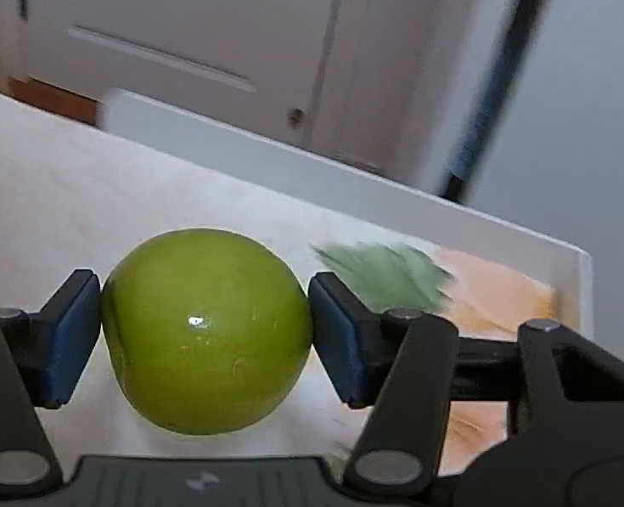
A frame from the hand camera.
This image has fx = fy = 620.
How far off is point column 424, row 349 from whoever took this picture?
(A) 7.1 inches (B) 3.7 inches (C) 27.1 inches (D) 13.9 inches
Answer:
B
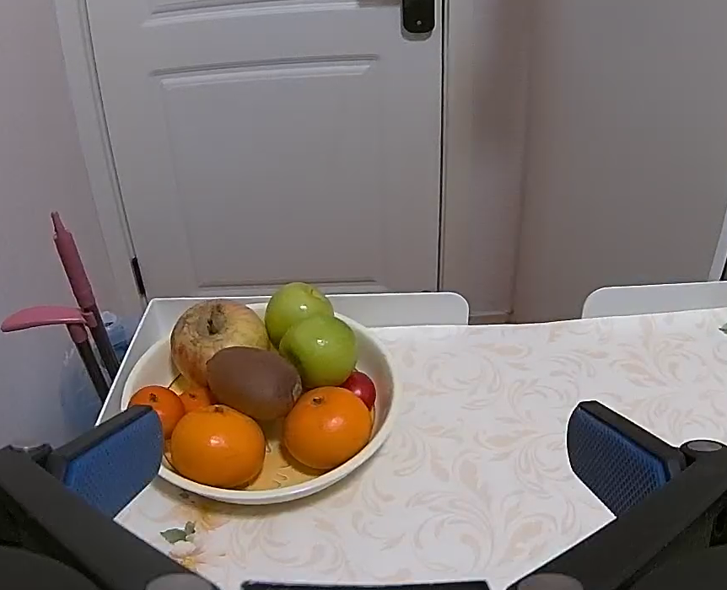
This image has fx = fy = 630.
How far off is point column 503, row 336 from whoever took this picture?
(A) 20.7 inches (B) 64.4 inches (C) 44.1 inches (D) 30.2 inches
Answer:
A
